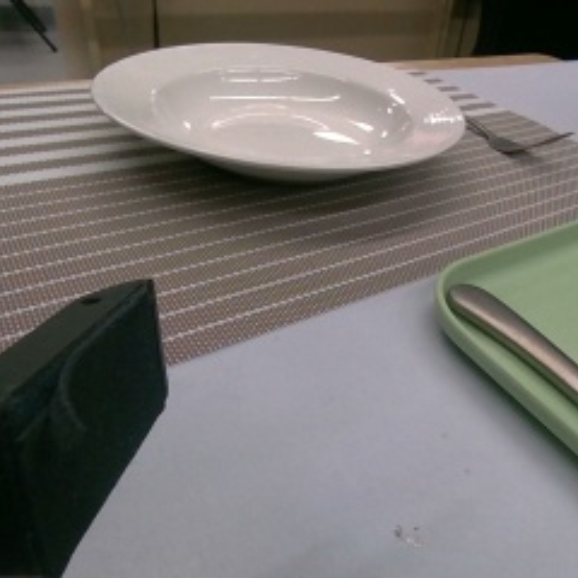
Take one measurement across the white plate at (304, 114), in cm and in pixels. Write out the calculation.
Physical size ~ 19.7 cm
Opposite edges: (91, 94), (460, 130)
Size in the image = sqrt((460 - 91)**2 + (130 - 94)**2) = 371 px
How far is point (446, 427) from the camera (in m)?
0.172
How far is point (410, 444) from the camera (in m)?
0.165
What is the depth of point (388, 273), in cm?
23.6
